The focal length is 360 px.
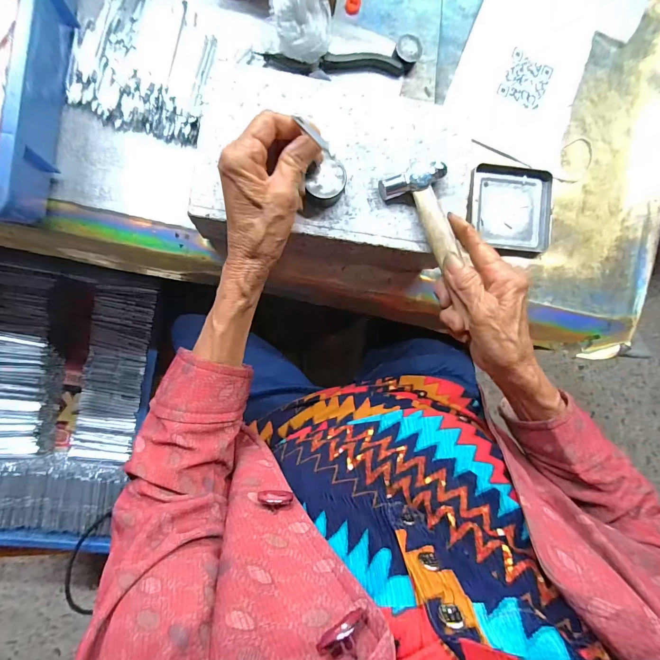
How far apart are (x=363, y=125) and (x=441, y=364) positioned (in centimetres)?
28.2

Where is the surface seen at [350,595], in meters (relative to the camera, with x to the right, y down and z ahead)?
(0.010, 0.135, 0.180)

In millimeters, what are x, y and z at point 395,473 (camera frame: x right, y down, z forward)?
(50, 109, 271)

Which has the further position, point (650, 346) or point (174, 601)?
point (650, 346)

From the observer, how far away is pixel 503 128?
0.425 meters

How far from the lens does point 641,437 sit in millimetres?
1046

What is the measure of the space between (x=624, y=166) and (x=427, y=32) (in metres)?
0.291

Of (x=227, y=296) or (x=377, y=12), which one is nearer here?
(x=227, y=296)

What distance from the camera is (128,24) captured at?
14.18 inches

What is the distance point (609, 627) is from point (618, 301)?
396 mm

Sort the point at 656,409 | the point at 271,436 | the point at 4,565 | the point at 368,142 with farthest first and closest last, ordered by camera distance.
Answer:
1. the point at 656,409
2. the point at 4,565
3. the point at 271,436
4. the point at 368,142

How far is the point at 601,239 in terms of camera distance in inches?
17.12

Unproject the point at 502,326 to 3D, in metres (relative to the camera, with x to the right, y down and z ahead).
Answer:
(0.135, -0.002, 0.278)

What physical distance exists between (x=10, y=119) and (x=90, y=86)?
10.6 centimetres

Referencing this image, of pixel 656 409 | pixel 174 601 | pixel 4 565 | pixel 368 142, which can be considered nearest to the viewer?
pixel 174 601

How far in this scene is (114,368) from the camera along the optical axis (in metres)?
0.571

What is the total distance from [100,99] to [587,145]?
0.560 m

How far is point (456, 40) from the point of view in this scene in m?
0.426

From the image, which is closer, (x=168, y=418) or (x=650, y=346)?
(x=168, y=418)

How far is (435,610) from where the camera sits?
0.168 m

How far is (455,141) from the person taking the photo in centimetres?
34.1

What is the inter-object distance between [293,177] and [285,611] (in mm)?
265

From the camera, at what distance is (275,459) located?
0.297m
